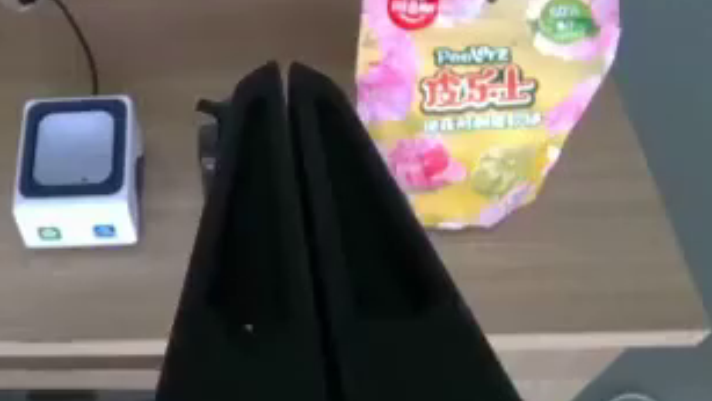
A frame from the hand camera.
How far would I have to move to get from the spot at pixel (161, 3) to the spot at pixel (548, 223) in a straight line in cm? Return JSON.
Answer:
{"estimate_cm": 42.6}
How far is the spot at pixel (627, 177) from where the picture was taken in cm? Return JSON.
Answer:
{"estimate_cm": 71.3}
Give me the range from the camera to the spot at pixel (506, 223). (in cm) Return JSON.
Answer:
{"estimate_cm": 66.7}
